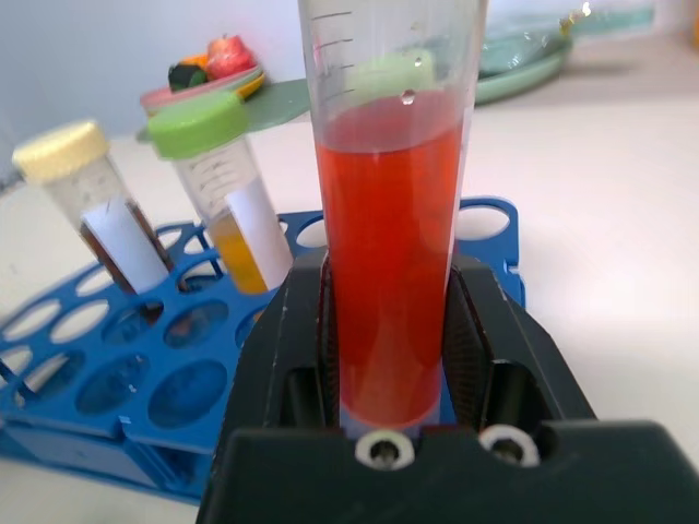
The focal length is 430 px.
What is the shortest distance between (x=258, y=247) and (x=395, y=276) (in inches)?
3.91

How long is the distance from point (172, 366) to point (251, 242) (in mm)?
53

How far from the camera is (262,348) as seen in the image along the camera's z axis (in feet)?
0.224

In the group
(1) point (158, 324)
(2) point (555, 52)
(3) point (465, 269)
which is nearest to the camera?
(3) point (465, 269)

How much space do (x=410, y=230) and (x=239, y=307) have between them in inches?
4.60

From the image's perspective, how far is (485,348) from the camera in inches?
2.70

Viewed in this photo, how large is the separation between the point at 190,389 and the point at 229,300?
0.039 m

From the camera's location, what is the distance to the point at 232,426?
0.064m

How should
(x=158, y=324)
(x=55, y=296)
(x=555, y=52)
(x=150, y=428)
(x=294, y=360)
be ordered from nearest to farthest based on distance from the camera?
1. (x=294, y=360)
2. (x=150, y=428)
3. (x=158, y=324)
4. (x=55, y=296)
5. (x=555, y=52)

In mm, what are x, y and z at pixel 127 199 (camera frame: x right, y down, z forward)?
(-96, -27, 189)

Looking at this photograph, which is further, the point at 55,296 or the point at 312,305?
the point at 55,296

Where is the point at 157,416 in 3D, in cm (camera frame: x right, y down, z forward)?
(-6.2, 5.2, 14.2)

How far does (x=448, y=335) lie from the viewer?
90mm

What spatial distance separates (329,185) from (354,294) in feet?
0.070

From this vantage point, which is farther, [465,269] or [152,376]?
[152,376]

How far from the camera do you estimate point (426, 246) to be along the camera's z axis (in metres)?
0.076

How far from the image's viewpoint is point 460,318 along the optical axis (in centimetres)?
7.9

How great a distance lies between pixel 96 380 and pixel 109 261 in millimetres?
55

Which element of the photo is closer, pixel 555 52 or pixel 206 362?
pixel 206 362

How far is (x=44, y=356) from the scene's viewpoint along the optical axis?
0.181 meters

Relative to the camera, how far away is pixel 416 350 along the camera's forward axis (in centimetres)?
8.8

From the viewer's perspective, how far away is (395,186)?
70 mm

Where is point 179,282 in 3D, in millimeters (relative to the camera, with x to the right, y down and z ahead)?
(-84, 11, 218)
